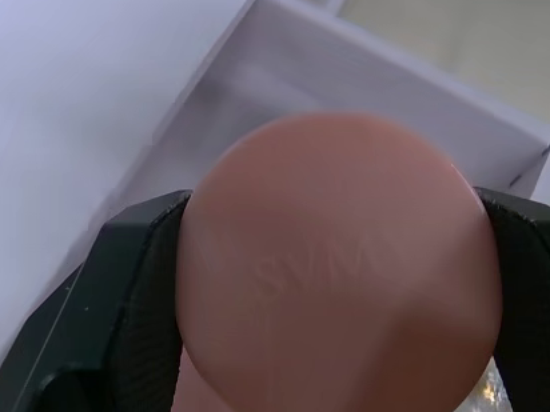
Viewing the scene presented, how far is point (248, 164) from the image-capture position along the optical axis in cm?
8.5

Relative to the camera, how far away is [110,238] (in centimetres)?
7.4

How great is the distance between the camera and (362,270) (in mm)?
79

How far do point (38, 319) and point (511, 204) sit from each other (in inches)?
2.73

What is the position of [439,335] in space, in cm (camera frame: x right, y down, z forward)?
(2.4, 1.9, 7.8)

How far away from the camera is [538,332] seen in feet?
0.235

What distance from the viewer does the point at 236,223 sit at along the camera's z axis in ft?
0.268

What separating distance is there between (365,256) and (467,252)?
0.053 ft

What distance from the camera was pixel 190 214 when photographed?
85 mm

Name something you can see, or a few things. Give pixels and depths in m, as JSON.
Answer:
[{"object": "pink makeup sponge", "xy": [341, 274], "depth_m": 0.079}]

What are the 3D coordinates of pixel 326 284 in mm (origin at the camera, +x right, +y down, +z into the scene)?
(7, 11, 79)

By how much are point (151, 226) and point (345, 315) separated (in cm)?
3.1

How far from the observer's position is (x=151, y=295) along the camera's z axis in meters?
0.072

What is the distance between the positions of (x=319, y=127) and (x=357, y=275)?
2.5 cm

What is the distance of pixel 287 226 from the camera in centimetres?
8.1
